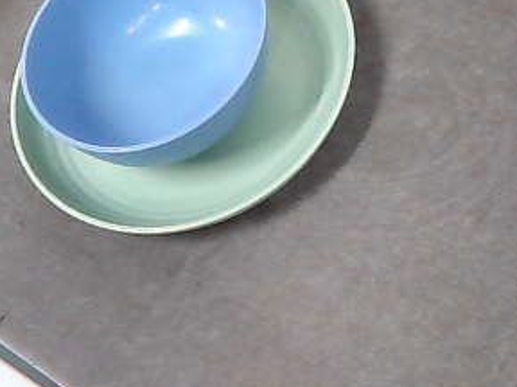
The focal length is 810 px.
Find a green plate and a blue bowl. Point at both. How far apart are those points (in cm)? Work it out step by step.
Green plate: at (309, 51), depth ~ 44.3 cm
Blue bowl: at (146, 42), depth ~ 46.9 cm
Difference in the image plane ~ 9.2 cm
Depth difference = 46.9 - 44.3 = 2.6 cm
Distance = sqrt(difference in the image plane**2 + depth difference**2) = sqrt(9.2**2 + 2.6**2) = 9.6 cm
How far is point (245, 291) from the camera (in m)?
0.408
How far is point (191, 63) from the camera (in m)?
0.460
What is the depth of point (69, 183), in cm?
45.8
